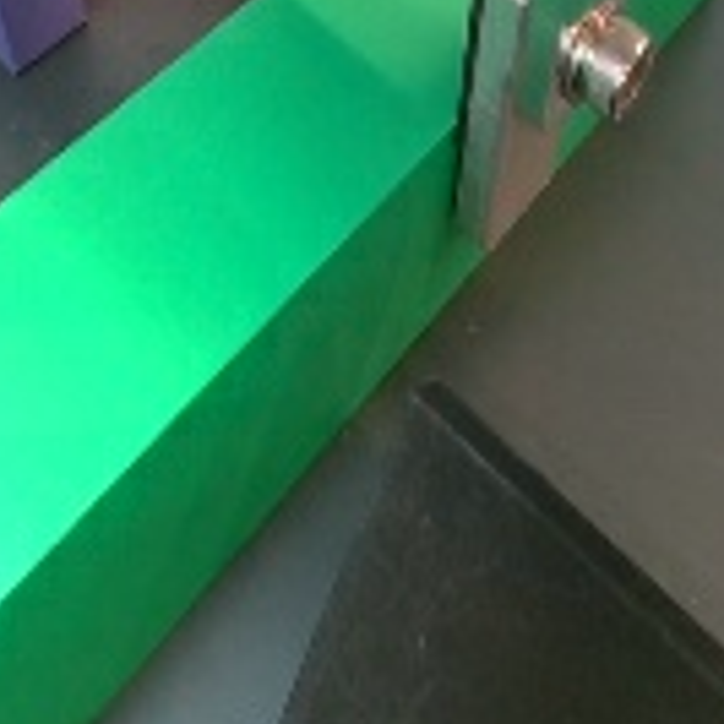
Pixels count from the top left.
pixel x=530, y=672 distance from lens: 0.096 meters
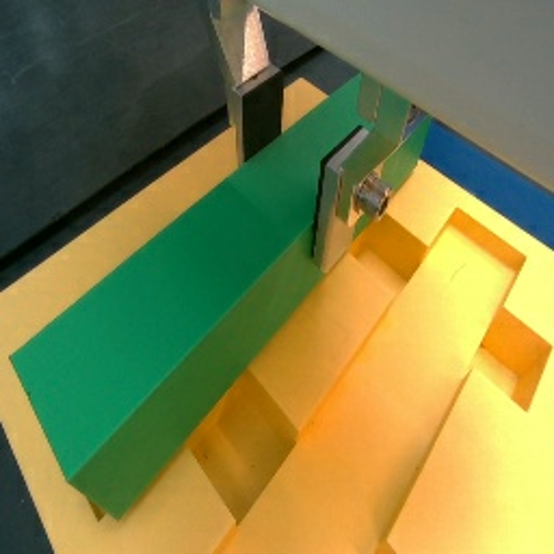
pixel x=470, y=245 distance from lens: 0.192 meters
